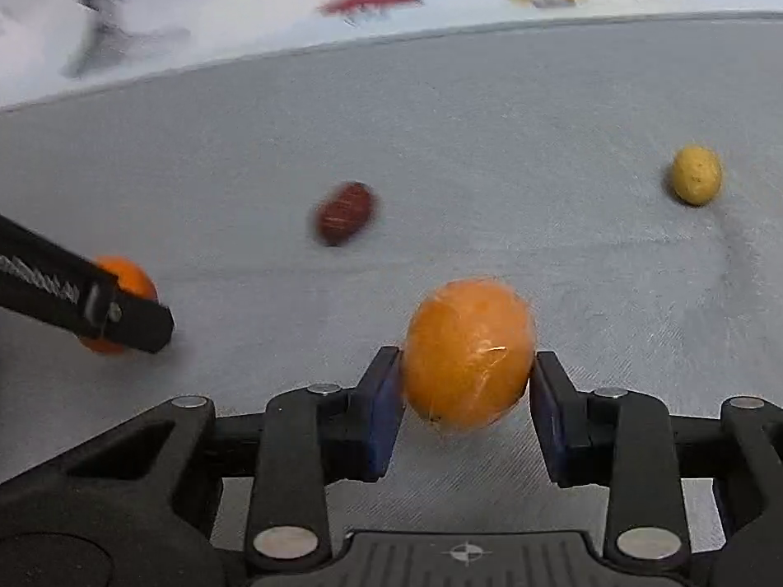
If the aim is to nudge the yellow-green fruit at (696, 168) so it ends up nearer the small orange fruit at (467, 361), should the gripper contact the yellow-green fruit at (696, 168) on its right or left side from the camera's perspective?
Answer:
right
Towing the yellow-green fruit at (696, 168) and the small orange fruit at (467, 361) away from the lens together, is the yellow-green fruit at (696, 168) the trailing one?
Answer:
no
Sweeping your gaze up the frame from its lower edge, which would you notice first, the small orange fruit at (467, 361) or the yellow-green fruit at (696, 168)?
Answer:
the small orange fruit
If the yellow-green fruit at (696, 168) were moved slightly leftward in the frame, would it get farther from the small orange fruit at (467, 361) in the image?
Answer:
no
